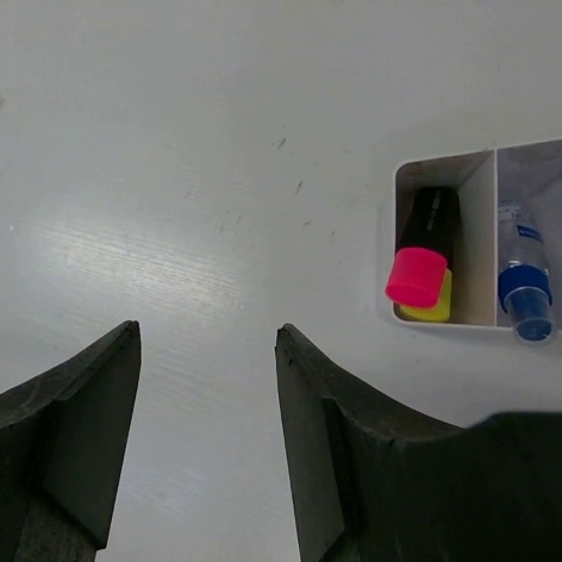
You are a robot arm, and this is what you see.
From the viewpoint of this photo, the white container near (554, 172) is 0.259 m away.
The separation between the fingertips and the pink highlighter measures 0.161 m.
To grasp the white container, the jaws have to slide right.
